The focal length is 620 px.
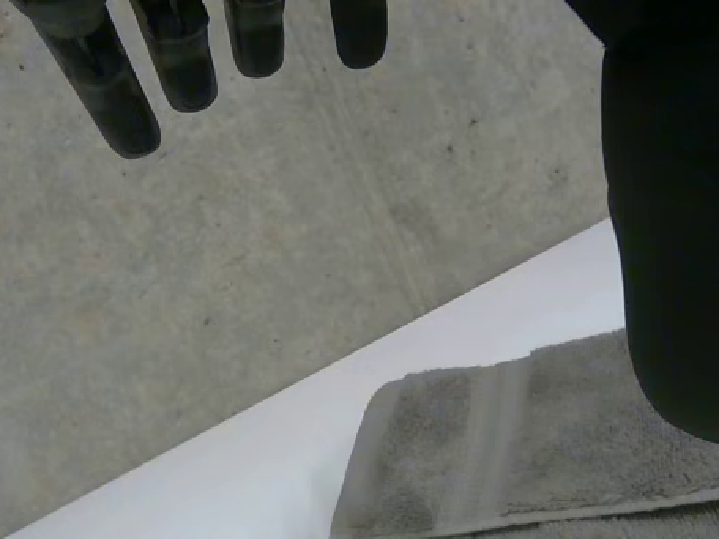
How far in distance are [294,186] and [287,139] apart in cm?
4.6

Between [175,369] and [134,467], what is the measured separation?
0.348 ft

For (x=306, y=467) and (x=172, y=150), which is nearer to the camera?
(x=306, y=467)

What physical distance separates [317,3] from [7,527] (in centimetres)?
58.7

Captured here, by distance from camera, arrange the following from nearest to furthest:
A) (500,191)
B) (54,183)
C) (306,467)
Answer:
(306,467) → (54,183) → (500,191)

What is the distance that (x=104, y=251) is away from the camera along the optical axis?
1.933 feet

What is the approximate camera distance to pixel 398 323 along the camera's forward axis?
673mm

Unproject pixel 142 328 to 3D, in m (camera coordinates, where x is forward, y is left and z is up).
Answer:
(0.605, 0.210, -0.058)

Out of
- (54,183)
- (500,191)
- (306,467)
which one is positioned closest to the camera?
(306,467)

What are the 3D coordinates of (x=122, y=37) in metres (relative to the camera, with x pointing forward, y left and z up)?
(0.574, 0.213, 0.208)

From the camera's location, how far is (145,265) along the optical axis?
1.969 feet

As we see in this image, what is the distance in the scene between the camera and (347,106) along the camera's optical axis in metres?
0.637

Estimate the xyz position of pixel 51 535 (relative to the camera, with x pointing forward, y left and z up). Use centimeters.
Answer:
(54.7, 27.5, -23.8)

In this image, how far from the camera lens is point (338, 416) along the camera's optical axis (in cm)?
53.7

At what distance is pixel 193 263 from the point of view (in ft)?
2.006

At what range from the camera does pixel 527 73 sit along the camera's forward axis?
0.686 metres

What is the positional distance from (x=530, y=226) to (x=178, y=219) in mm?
383

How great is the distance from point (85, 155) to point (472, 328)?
0.394 m

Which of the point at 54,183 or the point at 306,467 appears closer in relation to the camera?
the point at 306,467

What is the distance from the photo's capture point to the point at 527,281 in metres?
0.651

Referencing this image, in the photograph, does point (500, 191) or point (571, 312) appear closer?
point (571, 312)

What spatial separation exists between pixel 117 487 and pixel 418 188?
423mm

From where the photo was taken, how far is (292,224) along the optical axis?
63.4 centimetres
